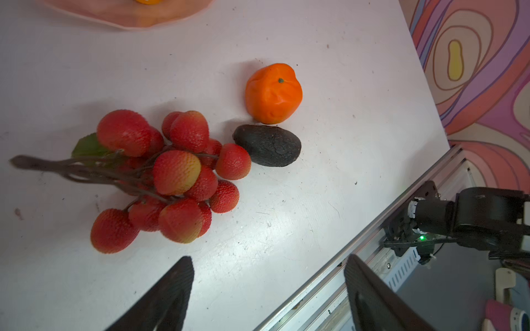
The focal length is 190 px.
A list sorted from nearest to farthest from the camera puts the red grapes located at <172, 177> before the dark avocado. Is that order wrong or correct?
correct
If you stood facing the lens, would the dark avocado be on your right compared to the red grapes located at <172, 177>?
no
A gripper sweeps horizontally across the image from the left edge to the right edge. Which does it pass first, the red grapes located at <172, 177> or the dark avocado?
the red grapes
